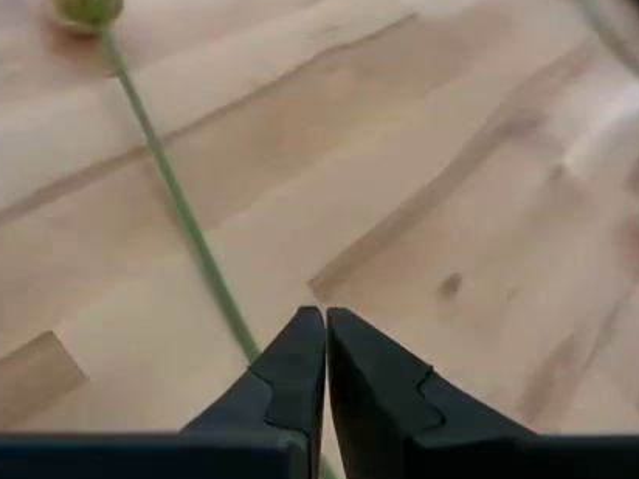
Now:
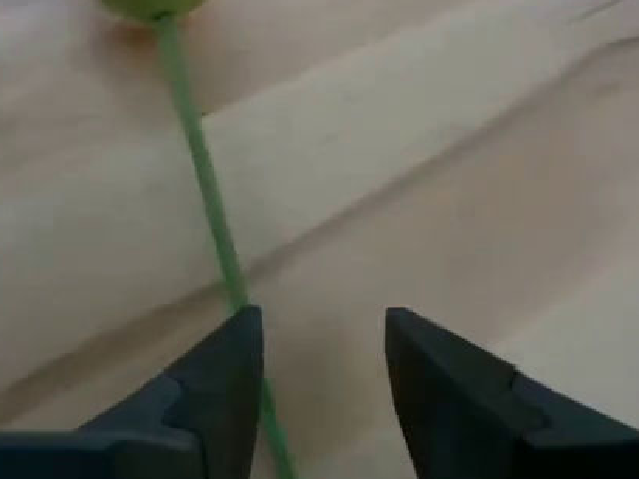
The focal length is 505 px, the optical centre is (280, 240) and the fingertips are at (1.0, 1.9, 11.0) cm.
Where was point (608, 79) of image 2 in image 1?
[334, 63]
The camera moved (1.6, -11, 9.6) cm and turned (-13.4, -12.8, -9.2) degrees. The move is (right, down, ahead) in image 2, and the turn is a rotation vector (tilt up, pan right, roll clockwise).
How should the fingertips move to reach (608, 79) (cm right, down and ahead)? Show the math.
Same point in image 1: (334, 63)
Lens distortion: small
Corrected for the turn = (334, 63) rotated by (13.4, 12.8, 9.2) degrees = (512, -77)
Disparity in y = -77 − 79 = -156 px
Pixels from centre = -77 − 240 = -317 px
Depth = (focal length × move down − pixels from centre × move ahead) ÷ disparity = (505 × (-11) − (-317) × 9.6) ÷ (-156) = (-5555 − (-3043.2)) ÷ (-156) = -2511.8 ÷ (-156) = 16.1 cm
Right of the camera ≈ 10.6 cm
Down from the camera ≈ -5.2 cm
From the fingertips = (right, down, depth) − fingertips = (10.6, -5.2, 16.1) − (1.0, 1.9, 11.0) = (9.6, -7.1, 5.1) cm
If I closed now, would that point be between the fingertips? no
